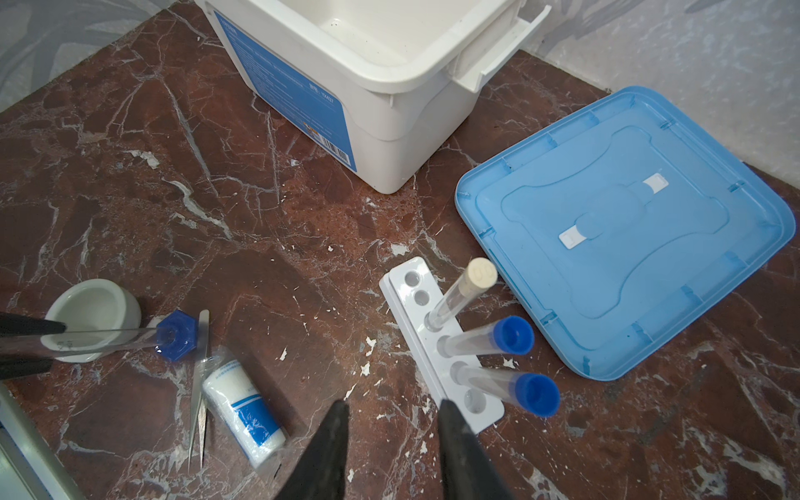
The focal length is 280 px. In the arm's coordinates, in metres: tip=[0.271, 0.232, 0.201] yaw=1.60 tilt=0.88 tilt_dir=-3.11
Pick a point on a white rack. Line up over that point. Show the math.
White rack: pixel (396, 283)
Where the gripper would land: (387, 394)
Gap right in the image ~ 0.009 m
Gap up in the image ~ 0.087 m
Image right, in the arm's axes = (cos(yaw), sin(yaw)) = (cos(1.60), sin(1.60)) = (-0.029, 1.000)
Image up, in the arm's axes = (-sin(yaw), cos(yaw)) = (-1.000, -0.029)
Move = gap right * image right + gap up * image up = 0.009 * (-0.029, 1.000) + 0.087 * (-1.000, -0.029) = (-0.087, 0.006) m
Goal = tip + move = (0.271, 0.232) + (-0.087, 0.006) = (0.184, 0.238) m
Distance to move = sqrt((-0.087)**2 + 0.006**2) = 0.087 m
Already lined up (within 0.02 m)? 0.087 >= 0.02, so no
